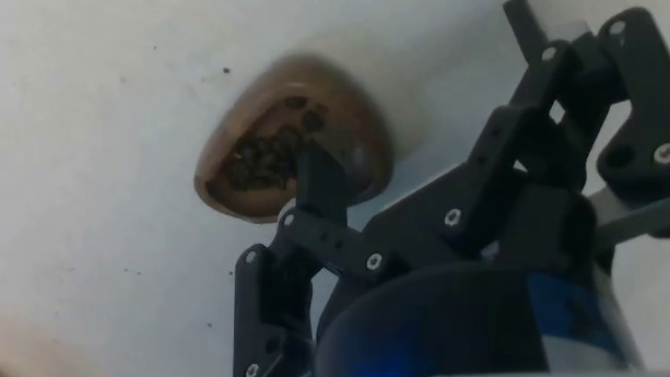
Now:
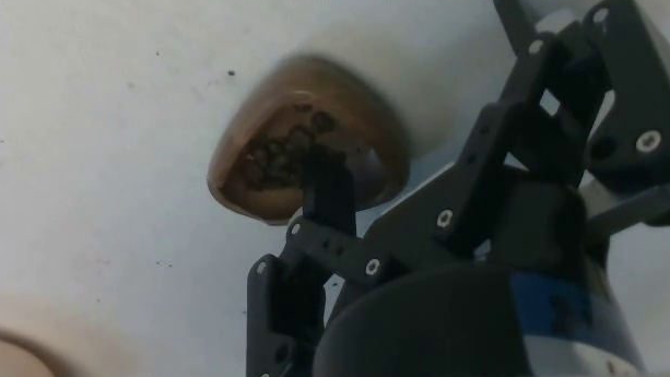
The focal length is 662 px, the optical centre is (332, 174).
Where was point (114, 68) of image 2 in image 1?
[108, 62]
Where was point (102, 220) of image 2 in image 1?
[73, 222]
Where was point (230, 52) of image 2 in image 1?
[227, 50]
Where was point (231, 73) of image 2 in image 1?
[226, 71]
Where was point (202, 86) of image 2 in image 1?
[196, 83]
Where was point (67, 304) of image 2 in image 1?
[22, 316]
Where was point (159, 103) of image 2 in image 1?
[149, 99]
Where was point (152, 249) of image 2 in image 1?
[122, 255]
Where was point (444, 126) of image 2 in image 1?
[425, 129]
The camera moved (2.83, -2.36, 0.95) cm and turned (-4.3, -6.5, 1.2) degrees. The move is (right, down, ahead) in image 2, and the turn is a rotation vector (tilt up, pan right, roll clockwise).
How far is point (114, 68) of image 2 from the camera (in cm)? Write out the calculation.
Same point in image 1: (108, 62)
Lens distortion: small
With the camera's turn undone = (108, 62) rotated by (4.3, 6.5, -1.2) degrees = (184, 18)
Parallax in x = 184 − 114 = 70 px
Pixels from centre = 184 − 332 = -148 px
Depth = (focal length × move right − pixels from centre × move ahead) / parallax = (662 × 2.83 − (-148) × 0.95) / 70 = (1873.46 − (-140.6)) / 70 = 2014.06 / 70 = 28.8 cm
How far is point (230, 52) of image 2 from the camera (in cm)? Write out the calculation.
Same point in image 1: (227, 50)
Lens distortion: small
With the camera's turn undone = (227, 50) rotated by (4.3, 6.5, -1.2) degrees = (299, 1)
Parallax in x = 299 − 230 = 69 px
Pixels from centre = 299 − 332 = -33 px
Depth = (focal length × move right − pixels from centre × move ahead) / parallax = (662 × 2.83 − (-33) × 0.95) / 69 = (1873.46 − (-31.35)) / 69 = 1904.81 / 69 = 27.6 cm
